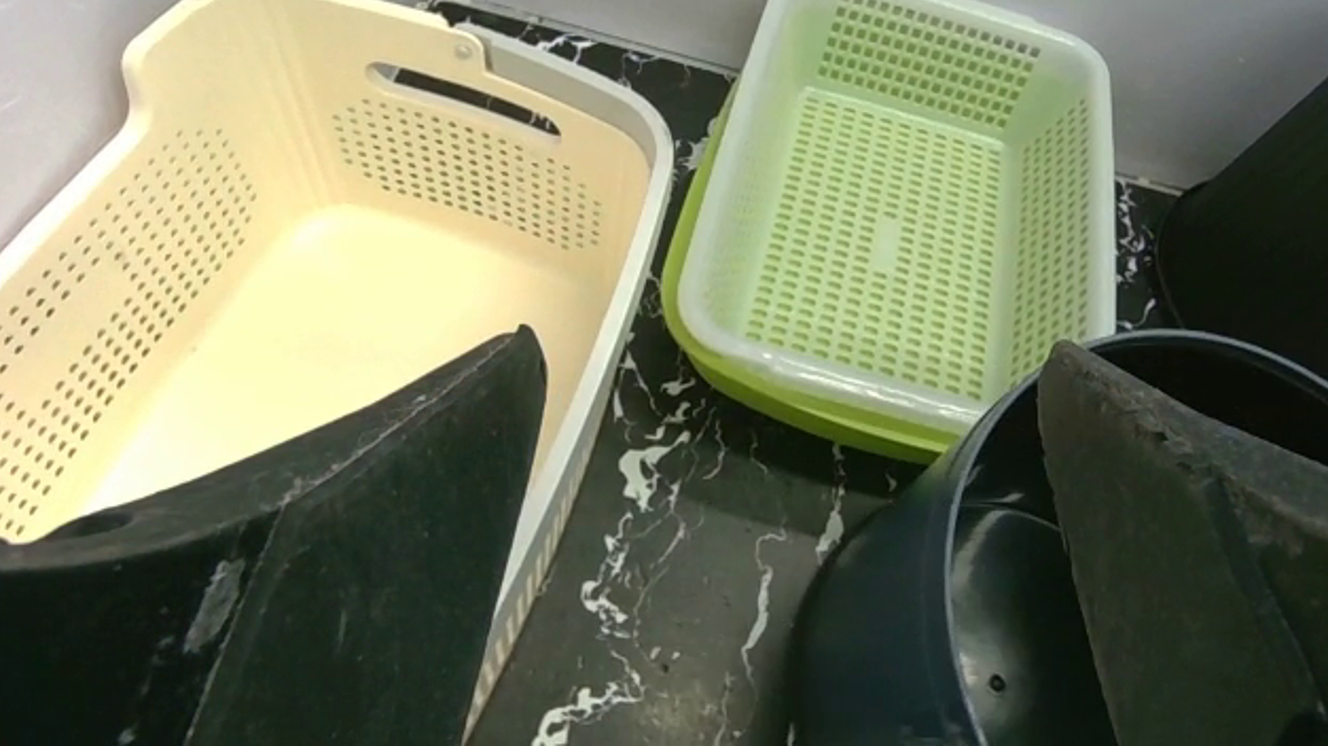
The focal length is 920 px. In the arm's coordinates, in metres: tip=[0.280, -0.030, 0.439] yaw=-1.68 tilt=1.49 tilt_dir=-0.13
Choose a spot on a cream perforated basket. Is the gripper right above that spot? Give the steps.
Cream perforated basket: at (617, 155)
Going straight down, the gripper lands at: (623, 724)
Offset right in the image ≈ -0.041 m
Offset up in the image ≈ 0.257 m
Image right, in the arm's axes = (cos(yaw), sin(yaw)) = (cos(-1.68), sin(-1.68)) = (-0.109, -0.994)
Image up, in the arm's axes = (-sin(yaw), cos(yaw)) = (0.994, -0.109)
Move = offset right × image right + offset up × image up = -0.041 × (-0.109, -0.994) + 0.257 × (0.994, -0.109) = (0.260, 0.013) m
Target = tip + move = (0.280, -0.030) + (0.260, 0.013) = (0.540, -0.017) m
Length of the move = √(0.260² + 0.013²) = 0.260 m
Lined up (within 0.02 m)? 0.260 ≥ 0.02, so no
